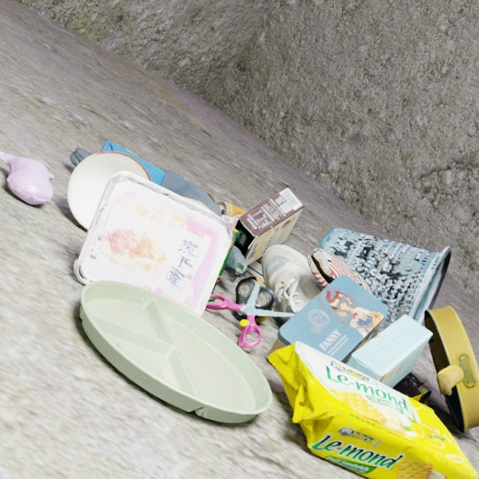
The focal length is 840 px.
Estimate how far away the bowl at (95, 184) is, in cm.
113.7
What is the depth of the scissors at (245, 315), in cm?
110.4
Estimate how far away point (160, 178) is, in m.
1.258
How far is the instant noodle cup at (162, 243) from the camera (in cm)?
99.6
